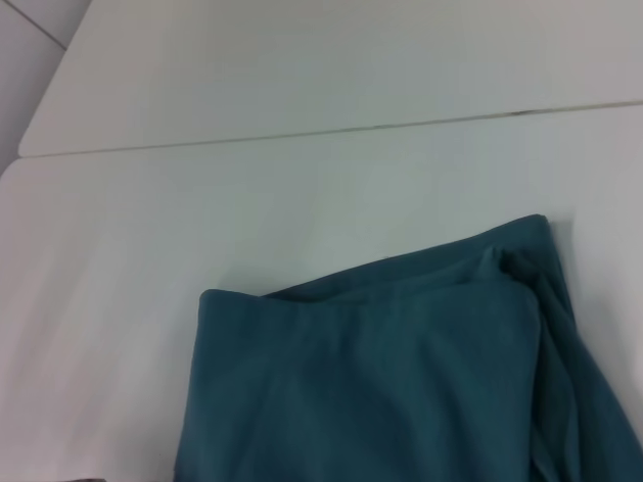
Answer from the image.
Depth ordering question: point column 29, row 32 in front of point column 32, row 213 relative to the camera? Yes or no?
no
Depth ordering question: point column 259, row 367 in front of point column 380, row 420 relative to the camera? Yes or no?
no
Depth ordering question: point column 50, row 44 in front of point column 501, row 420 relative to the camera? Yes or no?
no
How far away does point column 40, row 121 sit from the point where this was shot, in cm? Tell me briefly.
Close to 88.4 centimeters.
